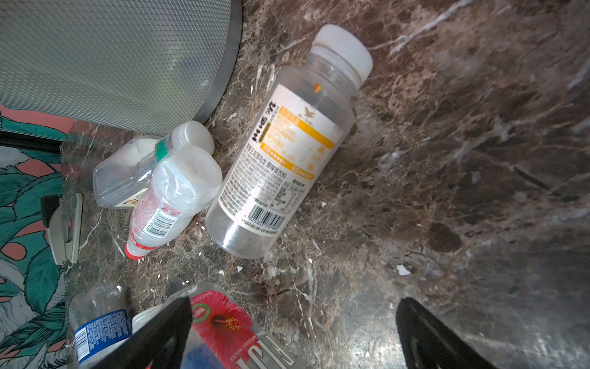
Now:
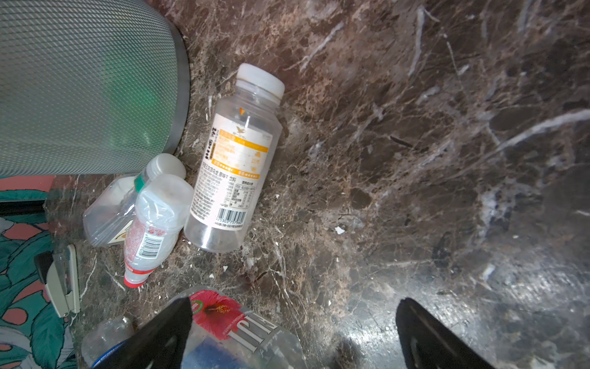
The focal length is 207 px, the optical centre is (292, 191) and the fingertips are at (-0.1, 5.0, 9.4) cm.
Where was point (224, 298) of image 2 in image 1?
[234, 307]
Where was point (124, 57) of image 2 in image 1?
out of view
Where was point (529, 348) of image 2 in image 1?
out of view
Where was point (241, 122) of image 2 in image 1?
[312, 102]
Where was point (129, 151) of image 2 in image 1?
[155, 108]
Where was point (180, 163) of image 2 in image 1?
[210, 136]
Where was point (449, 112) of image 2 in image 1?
out of view
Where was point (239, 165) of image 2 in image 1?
[295, 159]
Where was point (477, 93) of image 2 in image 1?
out of view
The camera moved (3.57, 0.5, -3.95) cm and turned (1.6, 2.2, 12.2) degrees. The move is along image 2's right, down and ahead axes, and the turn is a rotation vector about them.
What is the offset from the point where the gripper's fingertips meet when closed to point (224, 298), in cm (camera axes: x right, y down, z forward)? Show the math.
Match in image 1: (234, 307)
Lens distortion: small
With the camera's turn undone = (234, 307) rotated by (-1.6, -2.2, -12.2) degrees = (252, 327)
Parallax in y = 327 − 298 = 29 px
Pixels from centre = 327 − 191 = 136 px
Depth = (focal length × move down − pixels from centre × move ahead) / parallax = (207 × 0.5 − 136 × (-3.95)) / 29 = (103.5 − (-537.2)) / 29 = 640.7 / 29 = 22.1 cm
Right of the camera ≈ -7.3 cm
Down from the camera ≈ 10.7 cm
Offset = (right, down, depth) − fingertips = (-7.3, 10.7, 22.1) − (-0.1, 5.0, 9.4) = (-7.2, 5.7, 12.7) cm
Would the fingertips close on that exact spot? no
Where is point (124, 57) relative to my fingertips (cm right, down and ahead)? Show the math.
Match in image 1: out of view, so can't triangulate
Estimated depth ≈ 20.5 cm
Right of the camera ≈ -16.7 cm
Down from the camera ≈ -12.5 cm
Offset = (right, down, depth) − fingertips = (-16.7, -12.5, 20.5) − (-0.1, 5.0, 9.4) = (-16.6, -17.5, 11.1) cm
Would the fingertips close on that exact spot? no
